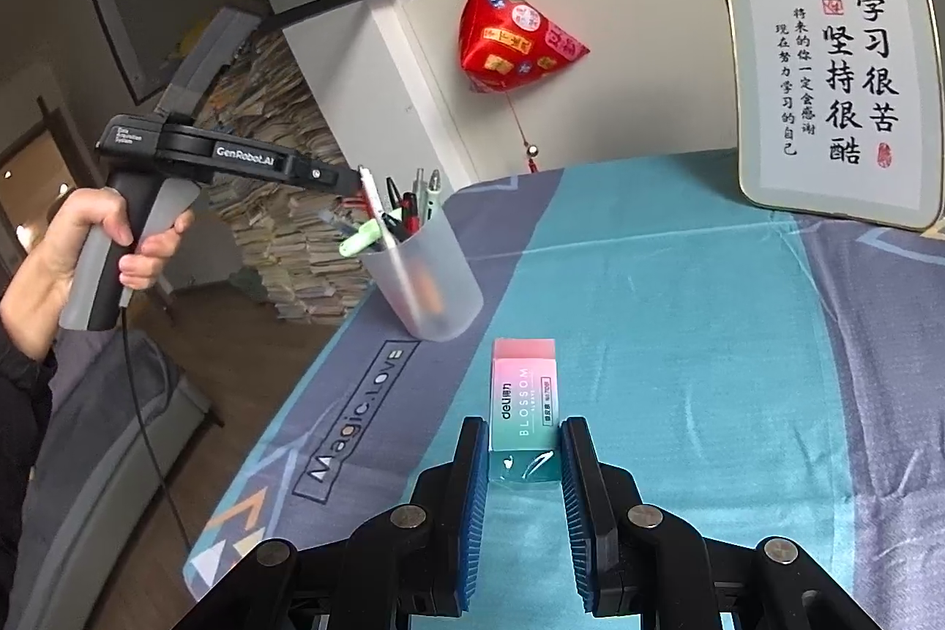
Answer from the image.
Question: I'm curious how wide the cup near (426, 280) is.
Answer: 71 millimeters

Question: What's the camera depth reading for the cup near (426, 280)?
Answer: 335 millimeters

